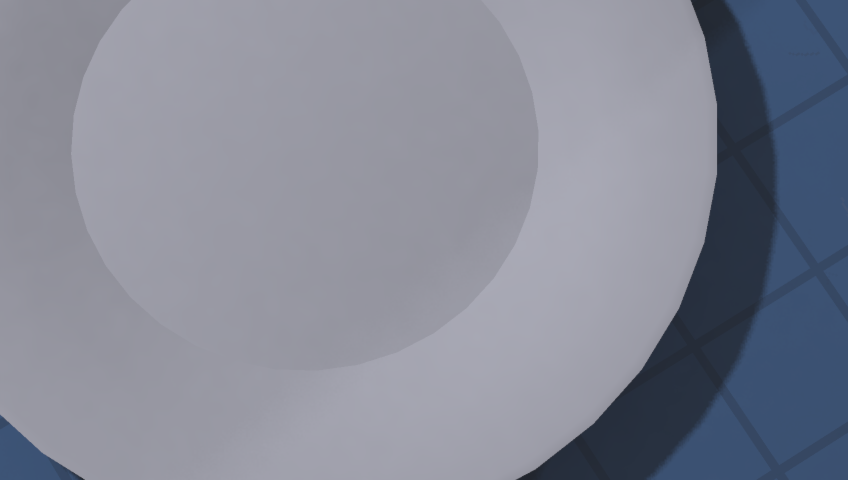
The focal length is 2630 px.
From this vantage point, how far off is point (x=570, y=327)? Reply in plain English. 74.3 cm or so.
In this picture, how far from the camera is point (x=326, y=244)? Reply in plain English. Looks like 75.8 cm.
Work out how far point (x=681, y=185) is from the camera's viewpoint. Reply in plain English. Its depth is about 75.0 cm.
Point (x=652, y=90) is less than 100 cm from camera, true? Reply YES or NO. YES
How far is point (x=281, y=448) from where the picture was taken? Reply in plain English. Depth: 73.4 cm.
camera to point (x=487, y=476) distance pls
Reply in plain English. Looks like 72.5 cm.
Depth estimate for point (x=70, y=364), please. Reply in plain English. It's about 73.8 cm away.
